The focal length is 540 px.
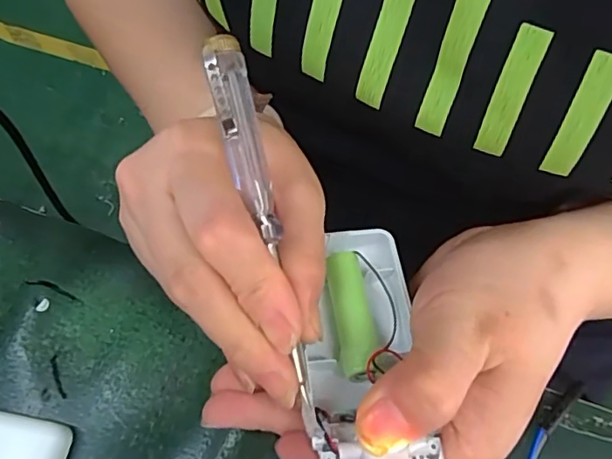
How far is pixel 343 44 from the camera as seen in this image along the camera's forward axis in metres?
0.216

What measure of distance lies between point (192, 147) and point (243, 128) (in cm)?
1.9

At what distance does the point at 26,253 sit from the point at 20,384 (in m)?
0.065

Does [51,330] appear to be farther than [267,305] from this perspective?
Yes

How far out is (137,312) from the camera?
0.819 feet

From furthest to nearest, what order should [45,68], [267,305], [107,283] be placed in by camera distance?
[45,68], [107,283], [267,305]

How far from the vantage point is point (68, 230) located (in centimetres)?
26.9

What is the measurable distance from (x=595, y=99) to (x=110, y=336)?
0.217m

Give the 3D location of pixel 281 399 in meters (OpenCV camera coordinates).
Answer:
(-0.008, 0.056, 0.178)

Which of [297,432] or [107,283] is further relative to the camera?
[107,283]

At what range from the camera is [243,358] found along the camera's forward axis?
178 mm

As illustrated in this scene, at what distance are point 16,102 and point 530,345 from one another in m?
1.357

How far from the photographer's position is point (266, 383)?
0.584 feet

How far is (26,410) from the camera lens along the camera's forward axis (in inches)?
9.07

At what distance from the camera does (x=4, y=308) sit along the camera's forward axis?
0.249 m

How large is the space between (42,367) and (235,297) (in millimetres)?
118

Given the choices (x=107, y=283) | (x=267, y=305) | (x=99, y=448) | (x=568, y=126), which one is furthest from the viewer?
(x=107, y=283)

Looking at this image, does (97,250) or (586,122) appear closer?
(586,122)

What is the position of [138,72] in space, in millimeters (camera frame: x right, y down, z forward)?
(-98, -92, 314)

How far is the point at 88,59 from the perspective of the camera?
4.111 ft

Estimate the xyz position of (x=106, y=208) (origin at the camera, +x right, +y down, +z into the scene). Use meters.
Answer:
(-0.403, -0.041, 1.080)

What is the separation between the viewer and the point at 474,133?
0.213 meters

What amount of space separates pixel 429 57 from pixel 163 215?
0.115 metres
